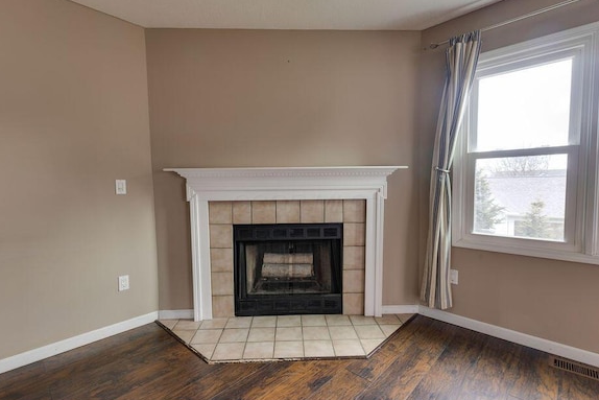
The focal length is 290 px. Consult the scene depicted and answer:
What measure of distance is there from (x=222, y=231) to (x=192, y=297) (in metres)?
0.63

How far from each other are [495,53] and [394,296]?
2.06 m

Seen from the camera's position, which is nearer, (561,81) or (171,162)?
(561,81)

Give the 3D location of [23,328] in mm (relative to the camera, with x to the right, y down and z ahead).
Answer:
(-1825, 848, 1918)

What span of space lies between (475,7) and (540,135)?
1.04 m

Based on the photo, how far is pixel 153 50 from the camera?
242cm

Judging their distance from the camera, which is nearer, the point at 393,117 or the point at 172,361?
the point at 172,361

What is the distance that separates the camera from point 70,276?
82.8 inches

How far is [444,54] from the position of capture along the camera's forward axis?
7.79 feet

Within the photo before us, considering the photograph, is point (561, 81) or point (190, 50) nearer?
point (561, 81)

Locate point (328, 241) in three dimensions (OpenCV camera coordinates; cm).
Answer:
(26, 38, 265)

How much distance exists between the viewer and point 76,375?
71.6 inches

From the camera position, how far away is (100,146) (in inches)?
87.1

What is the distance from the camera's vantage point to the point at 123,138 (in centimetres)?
232

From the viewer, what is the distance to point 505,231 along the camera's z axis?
2.21 metres

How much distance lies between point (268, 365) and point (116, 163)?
74.0 inches

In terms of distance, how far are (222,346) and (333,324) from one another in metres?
0.89

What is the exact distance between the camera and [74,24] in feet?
6.79

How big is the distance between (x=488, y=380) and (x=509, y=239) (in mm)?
976

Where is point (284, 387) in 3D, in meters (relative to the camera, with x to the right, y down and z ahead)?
(-0.09, 1.09, 1.70)

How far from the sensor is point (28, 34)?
6.21 feet
